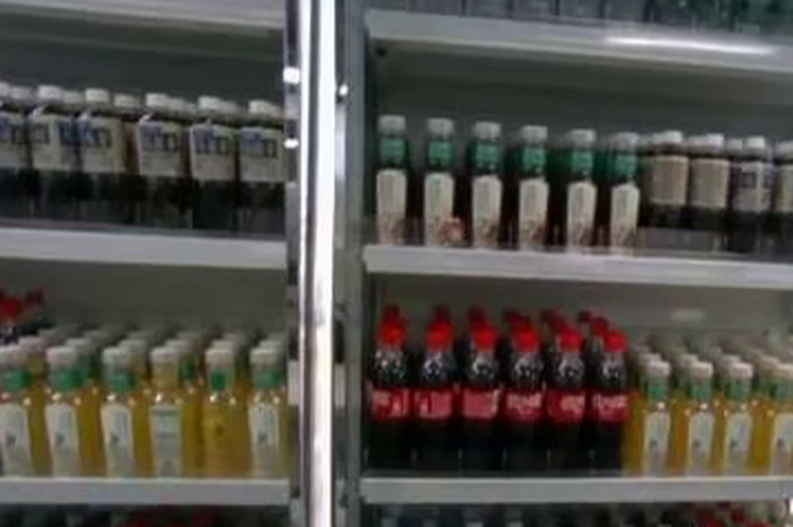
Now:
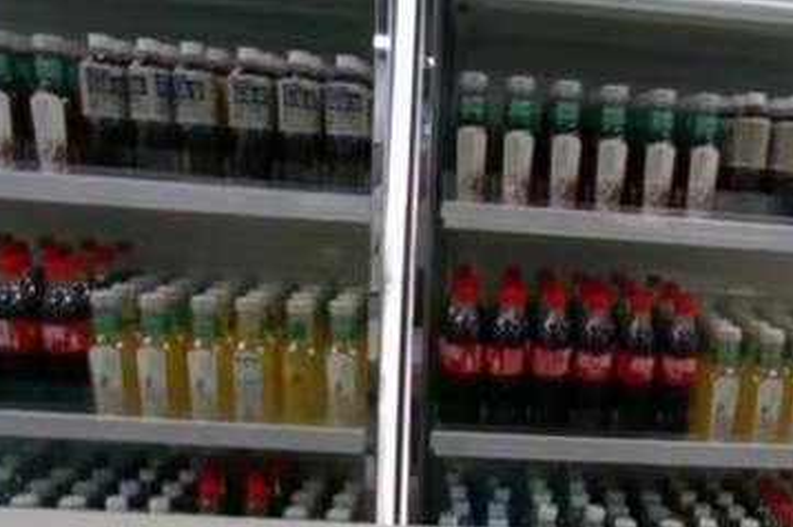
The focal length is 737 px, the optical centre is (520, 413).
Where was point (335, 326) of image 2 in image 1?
[257, 375]
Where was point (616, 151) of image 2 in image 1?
[538, 191]
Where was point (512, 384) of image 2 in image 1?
[442, 427]
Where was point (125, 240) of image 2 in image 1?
[33, 292]
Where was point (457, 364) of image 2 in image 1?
[384, 409]
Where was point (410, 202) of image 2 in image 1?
[328, 245]
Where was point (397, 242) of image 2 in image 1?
[318, 286]
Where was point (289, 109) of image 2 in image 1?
[201, 156]
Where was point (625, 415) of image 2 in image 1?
[558, 454]
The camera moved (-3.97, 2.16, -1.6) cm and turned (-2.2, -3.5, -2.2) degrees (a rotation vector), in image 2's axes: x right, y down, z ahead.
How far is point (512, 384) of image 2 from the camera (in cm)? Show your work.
Match in image 1: (442, 427)
Lens distortion: small
With the camera's turn undone = (442, 427) rotated by (2.2, 3.5, 2.2) degrees = (487, 397)
Shift in x = 487 - 512 = -25 px
Pixels from centre = 487 - 520 = -33 px
Depth = (focal length * move right - pixels from centre * move ahead) / shift = (737 * (-3.97) - (-33) * (-1.6)) / (-25) = (-2925.89 - 52.8) / (-25) = -2978.69 / (-25) = 119.1 cm
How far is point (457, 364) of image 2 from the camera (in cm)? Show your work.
Match in image 1: (384, 409)
Lens distortion: small
With the camera's turn undone = (384, 409) rotated by (2.2, 3.5, 2.2) degrees = (431, 377)
Shift in x = 431 - 457 = -26 px
Pixels from centre = 431 - 520 = -89 px
Depth = (focal length * move right - pixels from centre * move ahead) / shift = (737 * (-3.97) - (-89) * (-1.6)) / (-26) = (-2925.89 - 142.4) / (-26) = -3068.29 / (-26) = 118.0 cm
